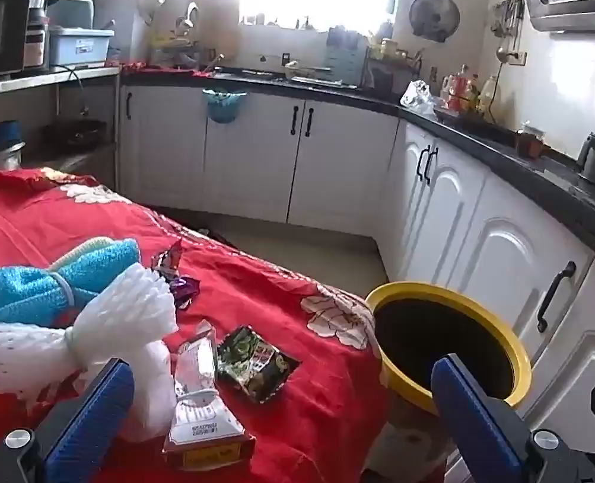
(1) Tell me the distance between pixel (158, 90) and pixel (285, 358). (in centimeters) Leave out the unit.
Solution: 153.4
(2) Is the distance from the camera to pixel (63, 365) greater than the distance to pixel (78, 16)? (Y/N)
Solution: N
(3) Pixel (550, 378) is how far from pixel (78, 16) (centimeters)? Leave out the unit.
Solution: 200.0
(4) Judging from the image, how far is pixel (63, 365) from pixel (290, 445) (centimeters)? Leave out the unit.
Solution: 16.4
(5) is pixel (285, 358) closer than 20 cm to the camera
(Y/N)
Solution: N
